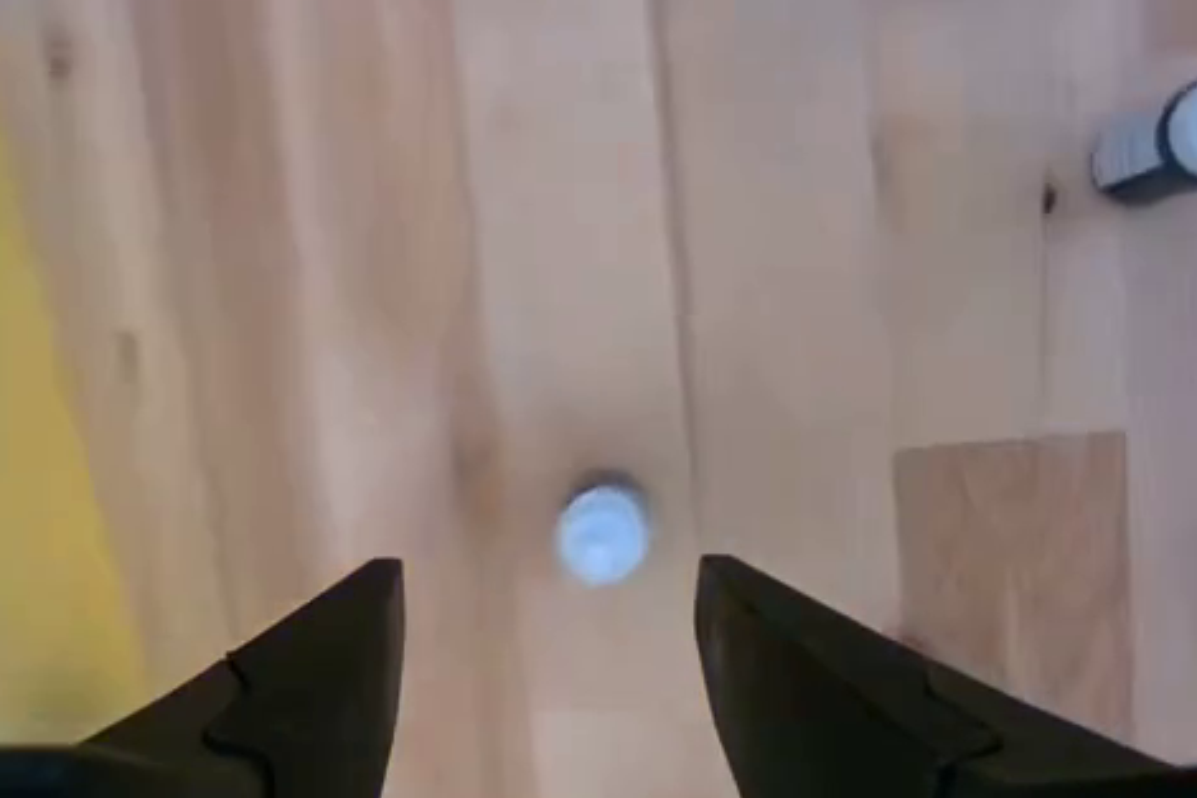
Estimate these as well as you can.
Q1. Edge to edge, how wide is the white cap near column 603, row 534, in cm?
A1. 1.8 centimetres

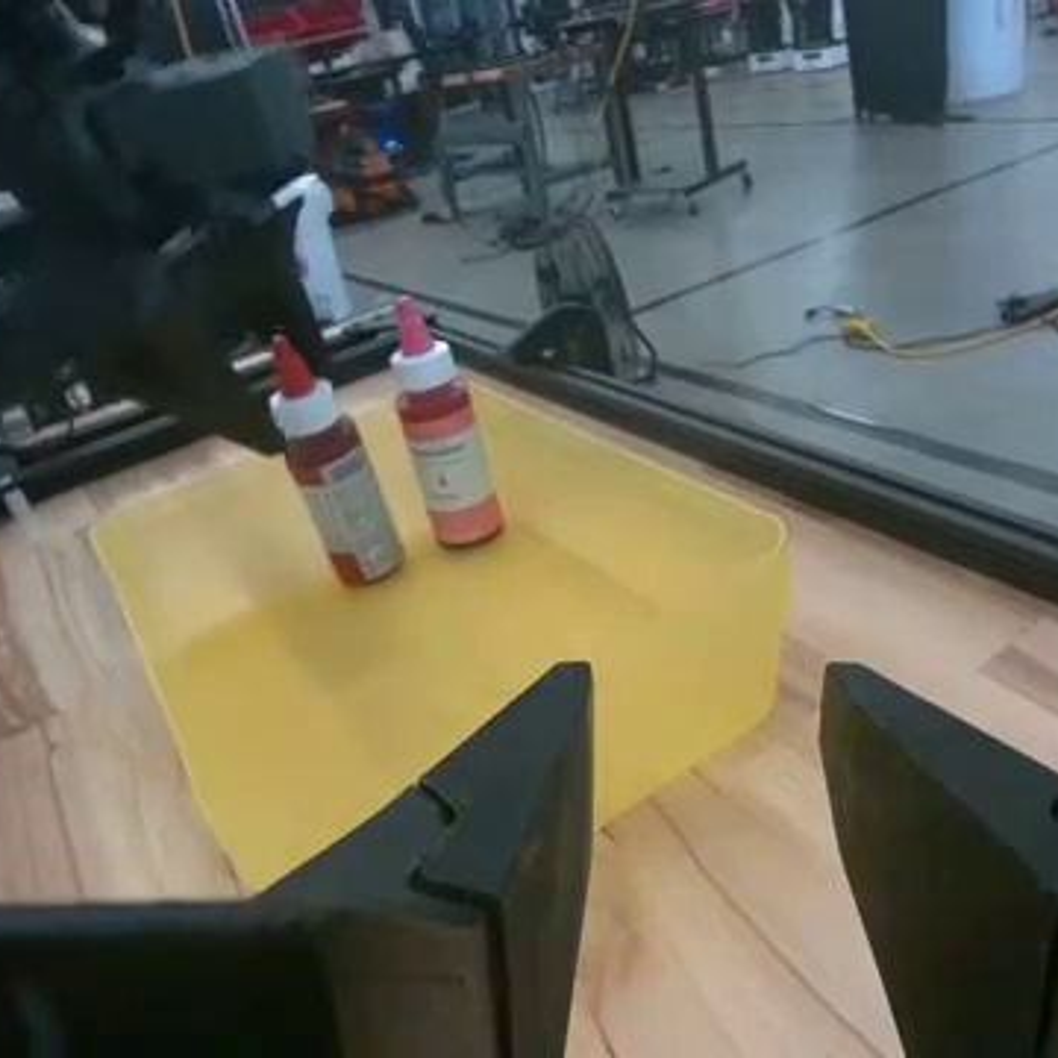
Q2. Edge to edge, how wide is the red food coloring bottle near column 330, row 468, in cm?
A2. 3.3 centimetres

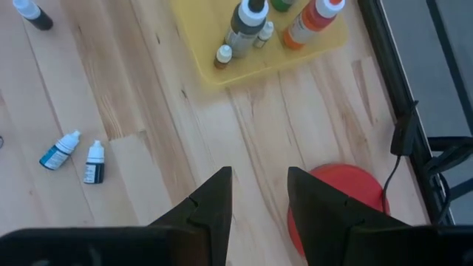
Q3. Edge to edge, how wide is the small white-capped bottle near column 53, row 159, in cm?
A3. 1.9 centimetres

